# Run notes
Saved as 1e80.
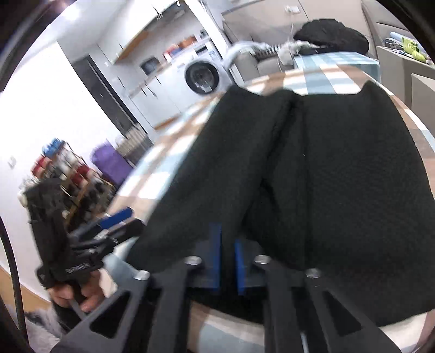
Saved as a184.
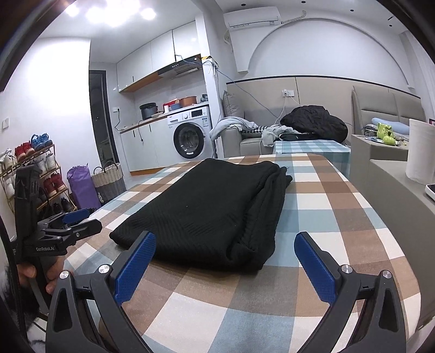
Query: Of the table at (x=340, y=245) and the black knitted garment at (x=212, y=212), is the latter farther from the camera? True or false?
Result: True.
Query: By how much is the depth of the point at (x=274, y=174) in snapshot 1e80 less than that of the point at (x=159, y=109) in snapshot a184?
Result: 3051 mm.
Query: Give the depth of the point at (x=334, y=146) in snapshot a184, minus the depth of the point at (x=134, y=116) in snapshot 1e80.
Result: -2032 mm.
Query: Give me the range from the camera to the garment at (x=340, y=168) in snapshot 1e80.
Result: 138 mm.
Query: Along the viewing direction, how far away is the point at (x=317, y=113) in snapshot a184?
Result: 1803 mm.
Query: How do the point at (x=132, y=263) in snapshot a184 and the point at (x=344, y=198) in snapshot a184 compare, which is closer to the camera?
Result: The point at (x=132, y=263) in snapshot a184.
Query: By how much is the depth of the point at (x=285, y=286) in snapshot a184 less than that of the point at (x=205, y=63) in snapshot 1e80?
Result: 1573 mm.
